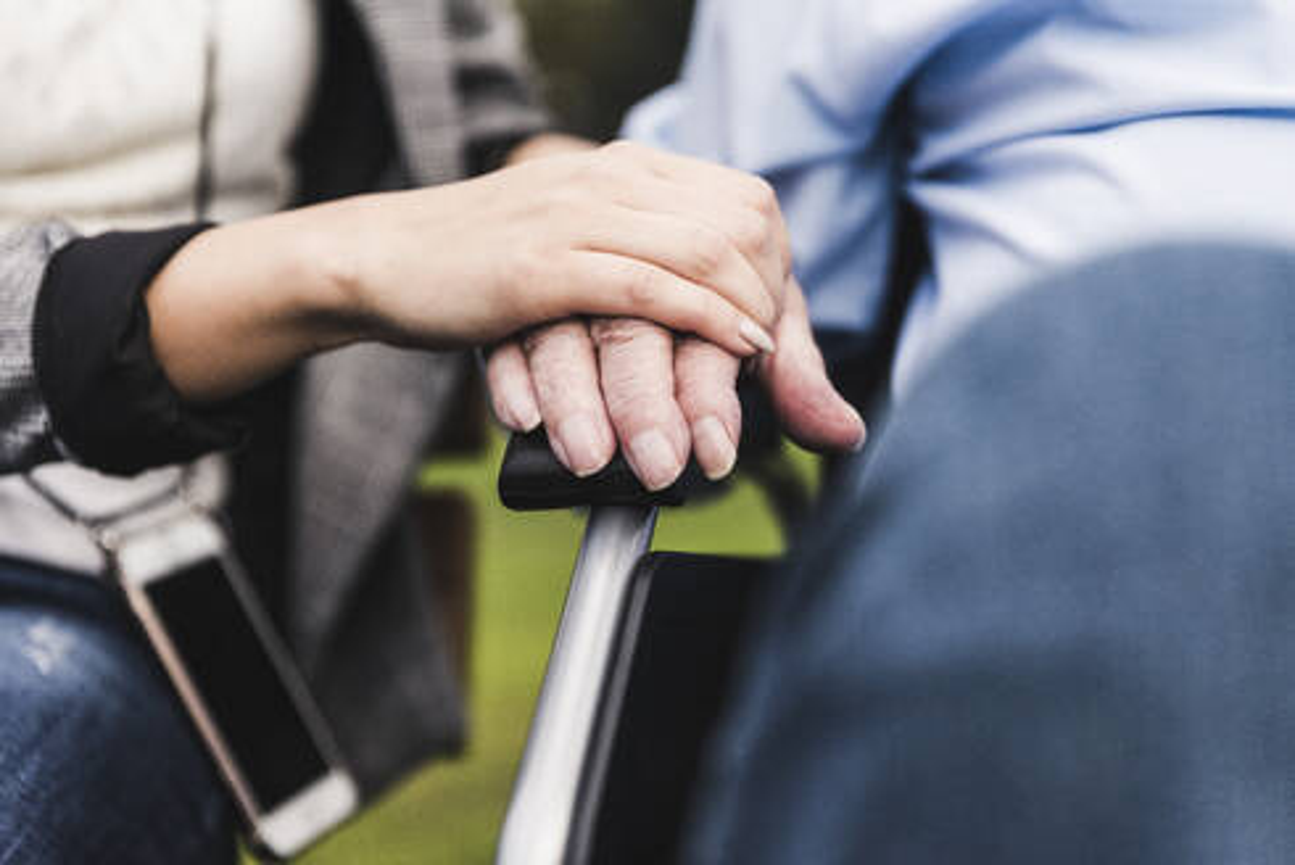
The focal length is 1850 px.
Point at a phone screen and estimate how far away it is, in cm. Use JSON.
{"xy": [238, 681], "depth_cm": 74.4}
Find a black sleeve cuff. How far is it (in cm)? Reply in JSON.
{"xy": [117, 359], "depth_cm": 62.3}
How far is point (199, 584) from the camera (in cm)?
73.6
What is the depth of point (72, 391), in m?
0.62
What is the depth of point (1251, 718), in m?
0.48
